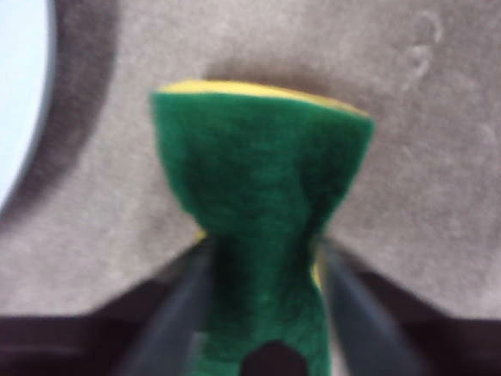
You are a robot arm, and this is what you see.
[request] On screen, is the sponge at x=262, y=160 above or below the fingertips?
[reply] above
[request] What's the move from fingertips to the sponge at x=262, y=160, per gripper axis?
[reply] 2 millimeters to the left, then 29 millimeters up, then 4 millimeters forward
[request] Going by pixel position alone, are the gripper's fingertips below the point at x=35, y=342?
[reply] no
